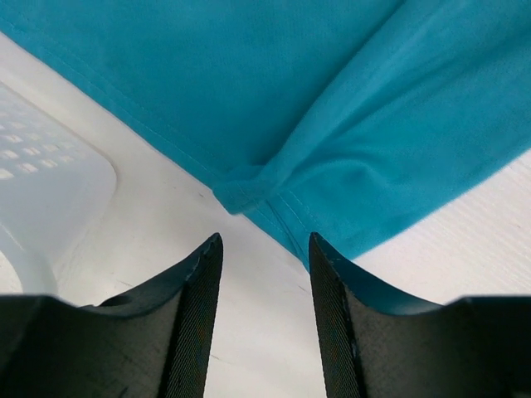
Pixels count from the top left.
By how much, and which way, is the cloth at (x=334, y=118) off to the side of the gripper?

right by 0.036 m

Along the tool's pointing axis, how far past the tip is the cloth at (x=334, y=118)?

0.053 m

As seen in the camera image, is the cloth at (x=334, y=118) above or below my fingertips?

above

